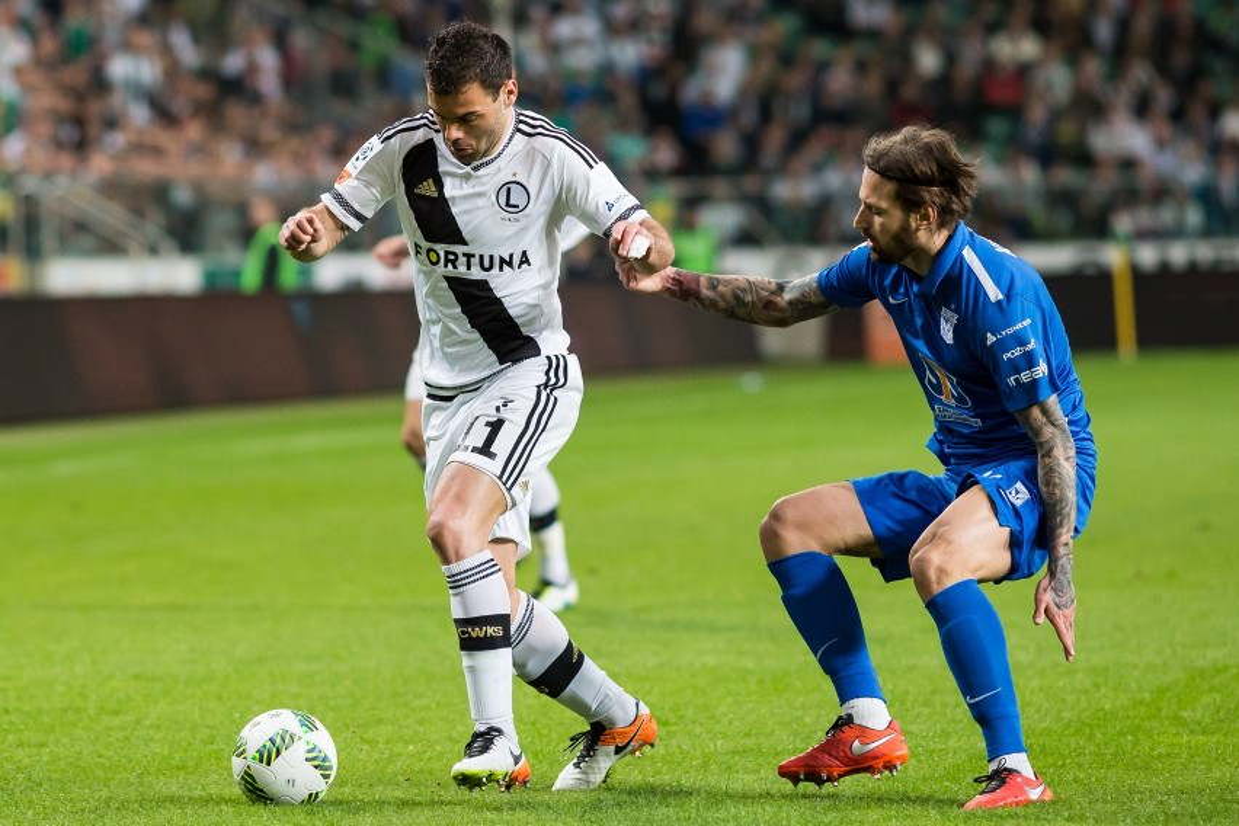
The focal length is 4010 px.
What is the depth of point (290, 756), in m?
11.195
